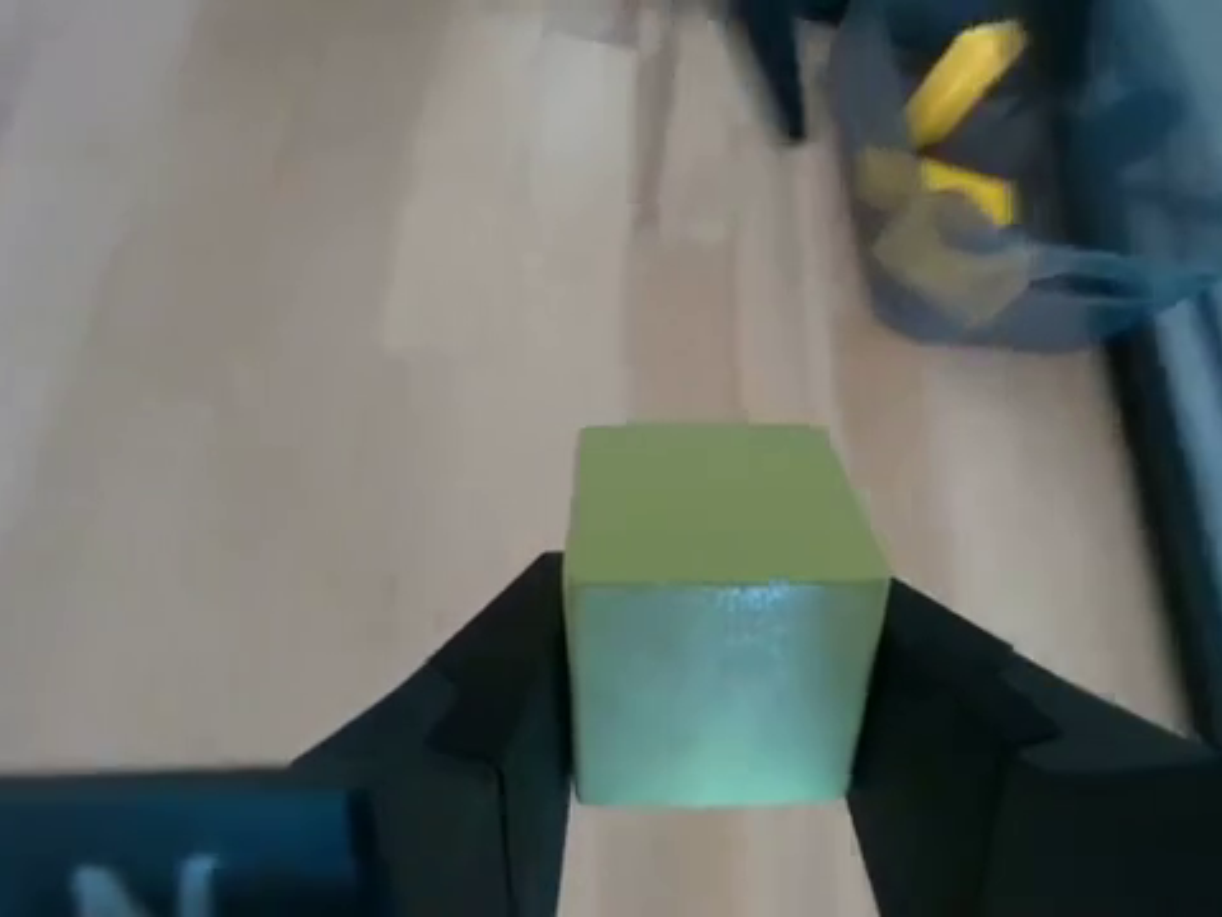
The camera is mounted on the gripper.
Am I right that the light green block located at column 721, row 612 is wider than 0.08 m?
No
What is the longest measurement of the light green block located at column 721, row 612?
Approx. 0.044 m
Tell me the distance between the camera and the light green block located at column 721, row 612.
Approx. 0.080 m
